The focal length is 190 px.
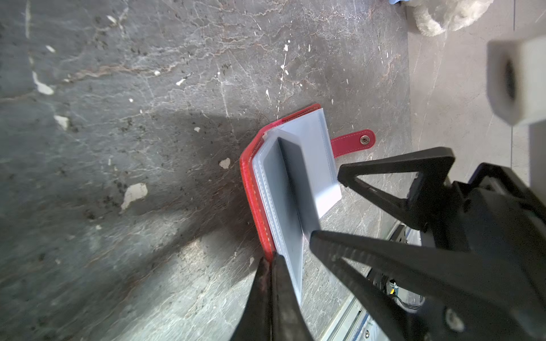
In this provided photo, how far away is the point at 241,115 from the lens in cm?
13.7

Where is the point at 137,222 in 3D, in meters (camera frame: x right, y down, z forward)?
(-0.067, 0.028, 0.094)

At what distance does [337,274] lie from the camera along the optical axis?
11.2cm

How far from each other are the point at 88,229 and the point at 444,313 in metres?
0.162

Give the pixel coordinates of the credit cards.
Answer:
(277,188)

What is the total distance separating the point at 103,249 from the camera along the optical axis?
0.086m

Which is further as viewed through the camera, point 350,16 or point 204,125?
point 350,16

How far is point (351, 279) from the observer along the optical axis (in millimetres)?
108

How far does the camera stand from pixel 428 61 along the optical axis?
508 millimetres

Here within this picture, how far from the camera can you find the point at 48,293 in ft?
0.248

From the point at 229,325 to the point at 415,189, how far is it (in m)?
0.167

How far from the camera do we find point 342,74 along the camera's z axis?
0.803ft

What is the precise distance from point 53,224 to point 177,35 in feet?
0.334

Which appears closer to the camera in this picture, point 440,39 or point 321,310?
point 321,310

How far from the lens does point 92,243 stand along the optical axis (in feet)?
0.275

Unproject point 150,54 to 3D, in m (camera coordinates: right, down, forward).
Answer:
(-0.063, -0.052, 0.099)

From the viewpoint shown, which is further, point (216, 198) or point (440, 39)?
point (440, 39)

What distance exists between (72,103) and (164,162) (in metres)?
0.041
